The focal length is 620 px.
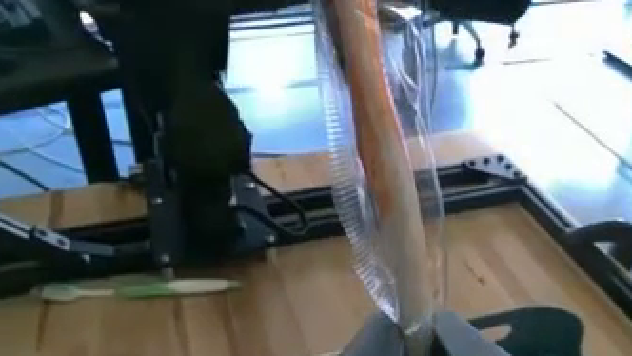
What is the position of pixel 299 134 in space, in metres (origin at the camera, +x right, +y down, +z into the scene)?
(-0.062, -0.179, 2.615)

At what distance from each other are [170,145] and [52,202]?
9.68 inches

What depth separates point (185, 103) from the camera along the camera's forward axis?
576mm

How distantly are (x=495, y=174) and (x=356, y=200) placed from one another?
69.3 centimetres

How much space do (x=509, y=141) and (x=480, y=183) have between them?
1975mm

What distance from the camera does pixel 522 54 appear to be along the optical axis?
3.467 m

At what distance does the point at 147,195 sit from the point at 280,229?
16.7 cm

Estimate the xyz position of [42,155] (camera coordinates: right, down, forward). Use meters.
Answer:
(-1.043, -0.083, 2.450)

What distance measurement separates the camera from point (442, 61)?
331.8 cm

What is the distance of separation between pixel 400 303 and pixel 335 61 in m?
0.040

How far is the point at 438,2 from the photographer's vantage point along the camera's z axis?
8.50 inches

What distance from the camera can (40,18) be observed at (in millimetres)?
1005

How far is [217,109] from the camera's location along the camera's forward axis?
586 mm

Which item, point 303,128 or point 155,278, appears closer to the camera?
point 155,278

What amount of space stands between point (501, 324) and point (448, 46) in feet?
10.677

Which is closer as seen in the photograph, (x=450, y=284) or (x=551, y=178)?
(x=450, y=284)

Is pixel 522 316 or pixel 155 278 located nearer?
pixel 522 316

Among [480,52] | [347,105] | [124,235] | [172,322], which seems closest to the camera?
[347,105]

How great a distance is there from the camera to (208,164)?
60.1cm

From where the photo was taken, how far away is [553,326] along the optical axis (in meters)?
0.466

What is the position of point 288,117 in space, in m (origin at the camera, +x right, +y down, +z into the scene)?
(-0.115, -0.263, 2.753)

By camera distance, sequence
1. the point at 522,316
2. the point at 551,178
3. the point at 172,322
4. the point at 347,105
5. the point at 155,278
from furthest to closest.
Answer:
the point at 551,178, the point at 155,278, the point at 172,322, the point at 522,316, the point at 347,105

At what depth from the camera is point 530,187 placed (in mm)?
736
